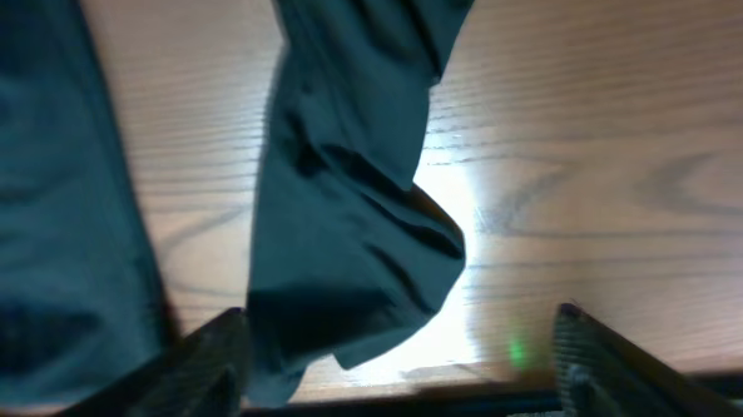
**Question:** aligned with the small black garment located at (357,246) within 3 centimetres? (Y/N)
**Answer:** N

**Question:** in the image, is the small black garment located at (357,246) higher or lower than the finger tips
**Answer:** In the image, the small black garment located at (357,246) appears higher than the finger tips.

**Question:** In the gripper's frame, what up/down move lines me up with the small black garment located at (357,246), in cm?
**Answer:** Go 6.1 centimetres down.

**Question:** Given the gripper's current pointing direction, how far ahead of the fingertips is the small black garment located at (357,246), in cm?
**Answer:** About 13.6 centimetres along the axis.

